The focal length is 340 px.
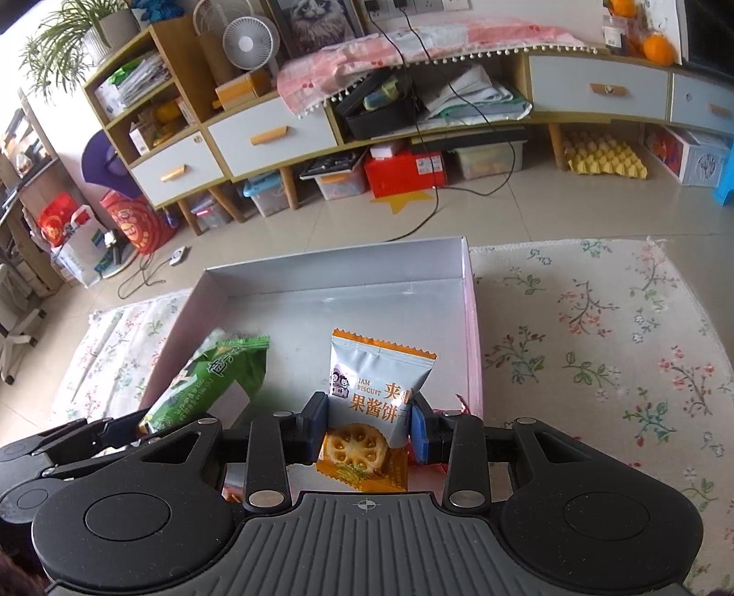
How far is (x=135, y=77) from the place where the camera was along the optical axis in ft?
2.155

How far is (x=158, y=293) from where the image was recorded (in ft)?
3.434

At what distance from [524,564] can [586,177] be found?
1.098 meters

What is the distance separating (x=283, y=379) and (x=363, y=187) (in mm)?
876

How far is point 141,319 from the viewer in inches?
14.79

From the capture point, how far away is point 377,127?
0.809 metres

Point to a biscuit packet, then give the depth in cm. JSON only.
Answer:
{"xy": [379, 381], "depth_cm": 12.8}

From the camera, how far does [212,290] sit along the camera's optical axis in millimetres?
318

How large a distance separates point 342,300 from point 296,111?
2.428 feet

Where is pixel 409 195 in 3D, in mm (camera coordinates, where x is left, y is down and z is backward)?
(-120, -352, -955)

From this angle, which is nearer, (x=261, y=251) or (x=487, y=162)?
(x=487, y=162)

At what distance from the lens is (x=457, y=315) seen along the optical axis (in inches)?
10.19

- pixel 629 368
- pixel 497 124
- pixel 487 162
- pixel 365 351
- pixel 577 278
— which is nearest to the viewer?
pixel 365 351

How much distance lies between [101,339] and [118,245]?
51.20 inches

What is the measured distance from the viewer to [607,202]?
730 millimetres

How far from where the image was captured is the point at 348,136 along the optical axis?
0.867 metres

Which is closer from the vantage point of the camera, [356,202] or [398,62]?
[398,62]

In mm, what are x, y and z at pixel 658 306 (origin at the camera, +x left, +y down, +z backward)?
(-237, -9, -206)
